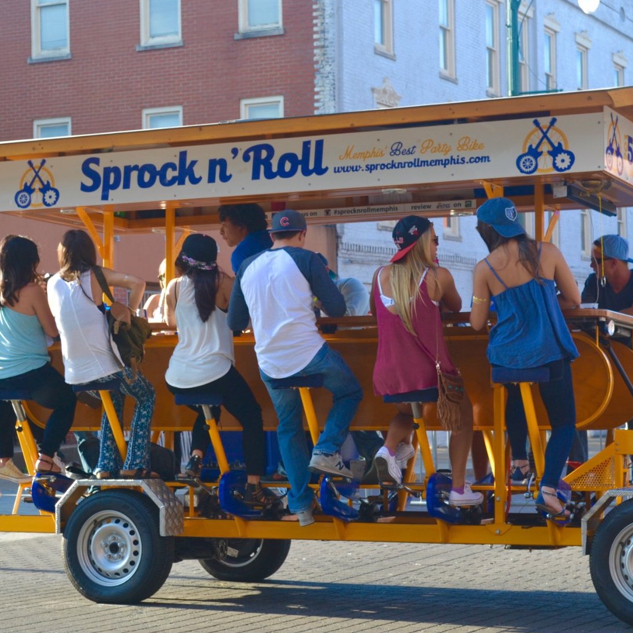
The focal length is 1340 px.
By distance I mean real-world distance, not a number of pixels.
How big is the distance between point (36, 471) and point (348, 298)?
3.18 metres

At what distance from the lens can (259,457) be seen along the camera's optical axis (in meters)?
8.32

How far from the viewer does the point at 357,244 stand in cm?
2623

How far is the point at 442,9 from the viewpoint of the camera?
29.9 m

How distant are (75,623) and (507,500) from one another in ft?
8.53

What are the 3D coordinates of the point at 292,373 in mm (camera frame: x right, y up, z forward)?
(-142, -333, 7835)

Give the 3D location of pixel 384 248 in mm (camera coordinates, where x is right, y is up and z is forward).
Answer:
(1380, 1392, 27189)

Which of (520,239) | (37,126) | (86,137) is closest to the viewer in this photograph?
(520,239)

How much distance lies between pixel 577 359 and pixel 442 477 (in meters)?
1.04

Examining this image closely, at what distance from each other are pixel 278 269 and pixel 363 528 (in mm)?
1603

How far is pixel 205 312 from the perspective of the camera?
8.31m

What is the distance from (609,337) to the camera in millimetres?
7827

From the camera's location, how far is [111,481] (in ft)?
27.6

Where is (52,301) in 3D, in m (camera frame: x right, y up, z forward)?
(-1.69, 0.10, 8.58)

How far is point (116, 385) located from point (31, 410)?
1.21 metres

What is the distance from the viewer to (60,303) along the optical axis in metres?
8.51

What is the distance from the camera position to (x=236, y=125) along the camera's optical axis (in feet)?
27.5

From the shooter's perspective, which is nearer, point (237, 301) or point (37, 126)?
point (237, 301)

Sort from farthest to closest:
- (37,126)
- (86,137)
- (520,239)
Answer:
(37,126) → (86,137) → (520,239)

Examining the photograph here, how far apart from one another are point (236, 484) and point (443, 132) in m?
2.50

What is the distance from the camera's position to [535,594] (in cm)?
870

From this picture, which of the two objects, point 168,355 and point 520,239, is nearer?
point 520,239
